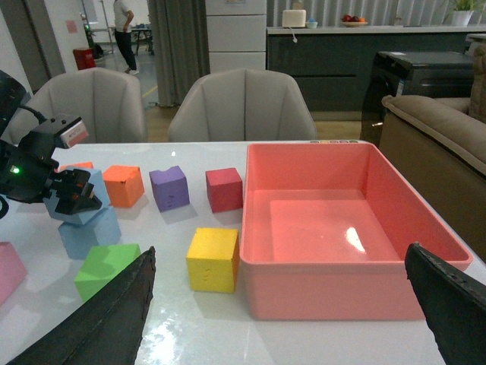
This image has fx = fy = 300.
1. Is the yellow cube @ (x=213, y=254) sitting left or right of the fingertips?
left
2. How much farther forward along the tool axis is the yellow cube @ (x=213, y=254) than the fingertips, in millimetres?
214 mm
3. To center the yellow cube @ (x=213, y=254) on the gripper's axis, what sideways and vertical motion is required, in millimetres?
46 mm to the left, 198 mm down
